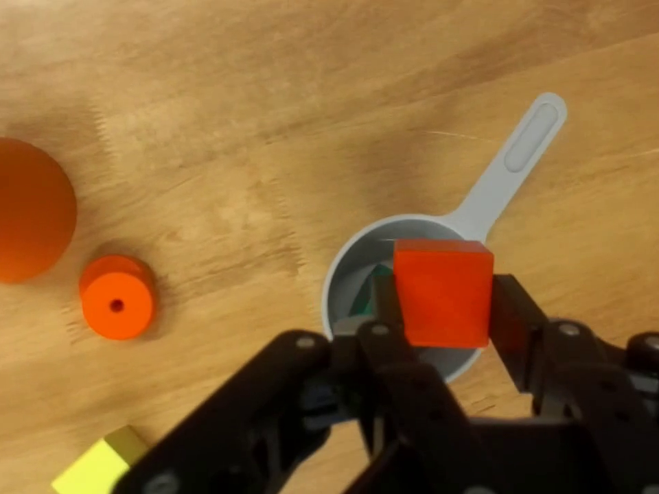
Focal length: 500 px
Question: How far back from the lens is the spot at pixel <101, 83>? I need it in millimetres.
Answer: 282 mm.

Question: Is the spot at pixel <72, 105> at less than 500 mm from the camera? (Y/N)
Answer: Y.

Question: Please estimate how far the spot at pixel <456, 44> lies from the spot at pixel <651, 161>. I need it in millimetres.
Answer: 144 mm.

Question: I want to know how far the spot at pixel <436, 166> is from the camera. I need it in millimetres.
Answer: 297 mm.

